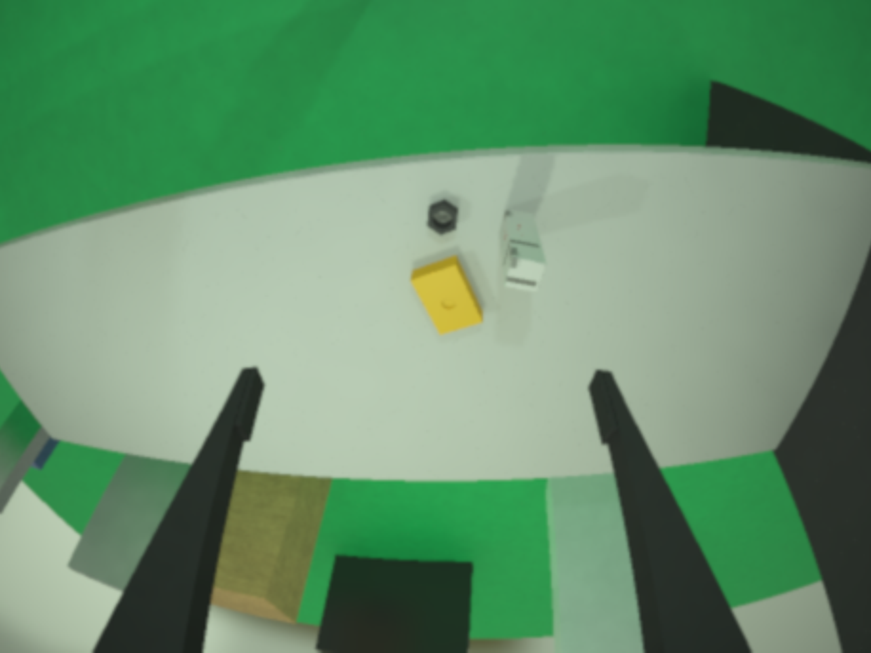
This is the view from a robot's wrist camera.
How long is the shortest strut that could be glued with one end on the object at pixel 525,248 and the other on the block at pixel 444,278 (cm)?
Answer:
5.6
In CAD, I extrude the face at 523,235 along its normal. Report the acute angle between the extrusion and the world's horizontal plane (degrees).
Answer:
0
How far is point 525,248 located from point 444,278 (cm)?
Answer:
13.0
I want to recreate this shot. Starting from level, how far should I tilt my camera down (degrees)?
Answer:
52
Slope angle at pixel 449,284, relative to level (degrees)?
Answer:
1
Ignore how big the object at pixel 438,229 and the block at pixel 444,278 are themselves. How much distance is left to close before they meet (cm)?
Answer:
3.7
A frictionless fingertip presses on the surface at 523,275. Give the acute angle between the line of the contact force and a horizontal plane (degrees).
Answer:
90
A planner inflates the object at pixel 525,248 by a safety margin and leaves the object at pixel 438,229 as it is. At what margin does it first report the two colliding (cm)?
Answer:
4.9
